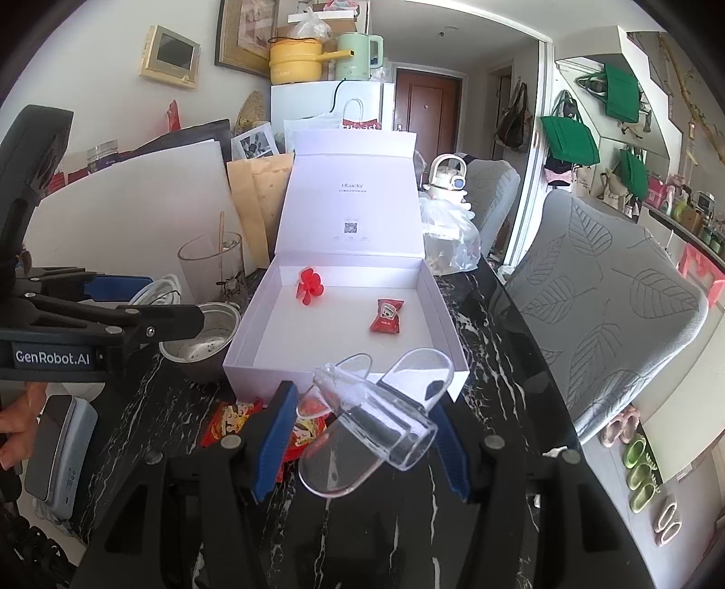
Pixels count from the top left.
Along the camera's viewing axis, pixel (429, 188) is 589 millimetres out.
From where the picture was taken, pixel (491, 142) is about 2495 millimetres away.
The camera sees pixel (414, 118) at a depth of 3169 millimetres.
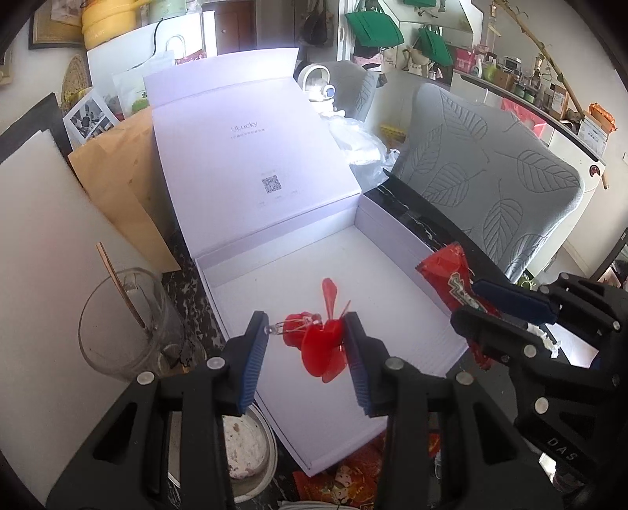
Along the camera's viewing axis, pixel (169, 227) is 307 millimetres out.
From where the picture was taken, pixel (279, 451) is about 157 millimetres away.
The camera sees pixel (193, 143) at a depth of 244 millimetres.
